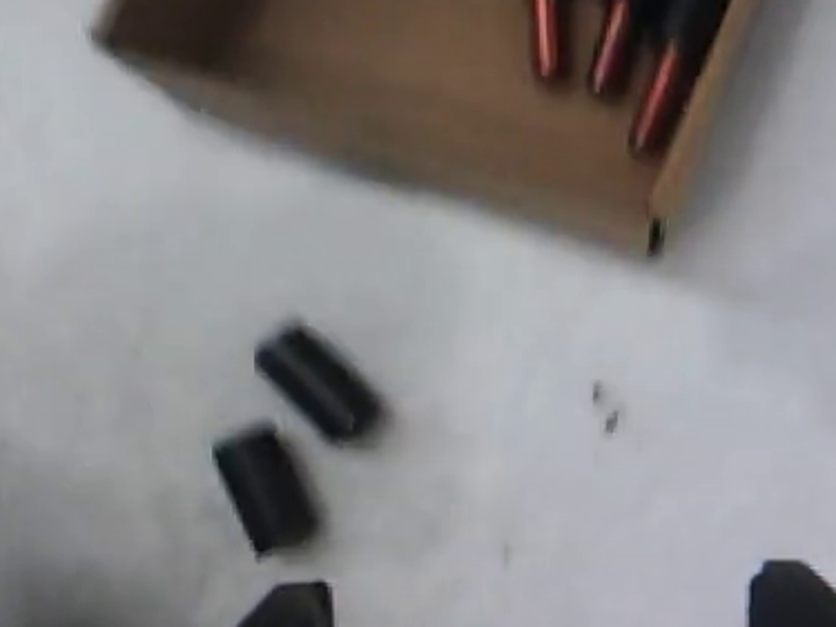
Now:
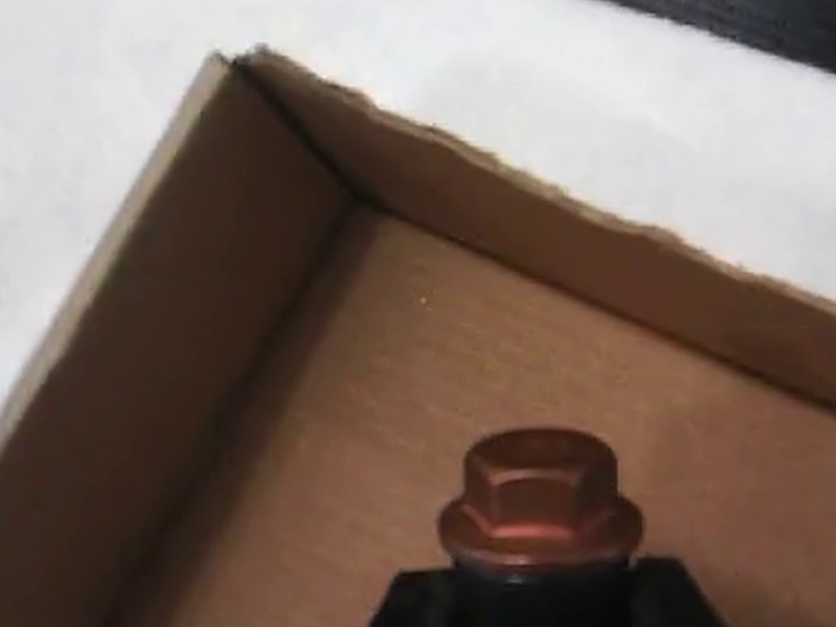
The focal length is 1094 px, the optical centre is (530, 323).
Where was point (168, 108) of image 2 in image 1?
out of view
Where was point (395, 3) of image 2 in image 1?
out of view
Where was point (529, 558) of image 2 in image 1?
out of view
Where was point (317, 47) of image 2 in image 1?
out of view
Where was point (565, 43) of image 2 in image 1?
out of view
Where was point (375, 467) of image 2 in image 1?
out of view
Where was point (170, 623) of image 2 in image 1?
out of view
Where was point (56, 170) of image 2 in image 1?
out of view
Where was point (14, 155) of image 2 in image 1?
out of view
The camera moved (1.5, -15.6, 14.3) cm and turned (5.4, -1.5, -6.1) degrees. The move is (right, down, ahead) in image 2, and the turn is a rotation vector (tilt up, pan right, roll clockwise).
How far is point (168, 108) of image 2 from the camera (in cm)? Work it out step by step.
Match in image 1: out of view, so can't triangulate
Estimated depth ≈ 21.4 cm
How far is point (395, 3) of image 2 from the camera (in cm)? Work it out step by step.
Match in image 1: out of view, so can't triangulate
Estimated depth ≈ 21.4 cm
